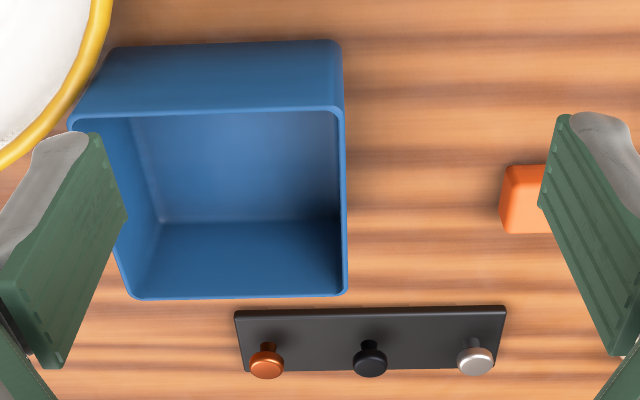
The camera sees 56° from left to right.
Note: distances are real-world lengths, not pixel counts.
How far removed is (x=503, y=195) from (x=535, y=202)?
2.8 centimetres

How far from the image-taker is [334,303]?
577mm

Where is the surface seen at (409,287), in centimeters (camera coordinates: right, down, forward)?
(8.3, 8.1, 56.2)

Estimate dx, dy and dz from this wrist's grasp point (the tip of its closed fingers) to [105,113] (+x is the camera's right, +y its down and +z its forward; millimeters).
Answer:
(-123, -41, 204)

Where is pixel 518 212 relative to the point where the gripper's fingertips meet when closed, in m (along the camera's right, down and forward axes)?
(0.149, 0.017, 0.324)

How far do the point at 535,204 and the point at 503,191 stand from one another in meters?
0.028

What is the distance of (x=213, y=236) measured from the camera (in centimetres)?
48.7

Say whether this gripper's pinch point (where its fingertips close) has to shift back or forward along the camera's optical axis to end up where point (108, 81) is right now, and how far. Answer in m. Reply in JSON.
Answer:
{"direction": "forward", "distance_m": 0.232}

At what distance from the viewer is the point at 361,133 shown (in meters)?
0.454

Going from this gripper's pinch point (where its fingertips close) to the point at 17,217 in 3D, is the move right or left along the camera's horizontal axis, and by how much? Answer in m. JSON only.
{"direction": "left", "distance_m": 0.056}

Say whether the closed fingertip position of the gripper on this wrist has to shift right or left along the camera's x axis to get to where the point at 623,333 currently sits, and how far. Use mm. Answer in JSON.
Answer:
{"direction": "right", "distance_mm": 50}

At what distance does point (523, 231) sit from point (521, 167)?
0.051 meters

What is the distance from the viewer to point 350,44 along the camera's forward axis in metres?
0.408

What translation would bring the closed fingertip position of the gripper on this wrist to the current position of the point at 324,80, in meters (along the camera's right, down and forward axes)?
(0.001, -0.063, 0.221)

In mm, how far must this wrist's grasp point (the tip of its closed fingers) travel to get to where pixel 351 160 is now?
335

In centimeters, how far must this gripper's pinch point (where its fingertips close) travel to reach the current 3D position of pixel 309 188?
34.4

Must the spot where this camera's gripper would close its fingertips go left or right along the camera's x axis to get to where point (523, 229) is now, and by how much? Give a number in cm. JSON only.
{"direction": "right", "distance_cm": 15.7}

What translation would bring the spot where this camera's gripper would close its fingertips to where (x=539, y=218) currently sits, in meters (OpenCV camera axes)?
(0.167, 0.022, 0.327)

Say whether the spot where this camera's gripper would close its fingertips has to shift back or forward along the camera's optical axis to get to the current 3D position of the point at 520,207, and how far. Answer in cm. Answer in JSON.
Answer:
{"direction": "forward", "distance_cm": 32.0}

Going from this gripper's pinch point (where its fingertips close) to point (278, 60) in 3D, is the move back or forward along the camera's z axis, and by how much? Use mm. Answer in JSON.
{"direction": "forward", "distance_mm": 244}
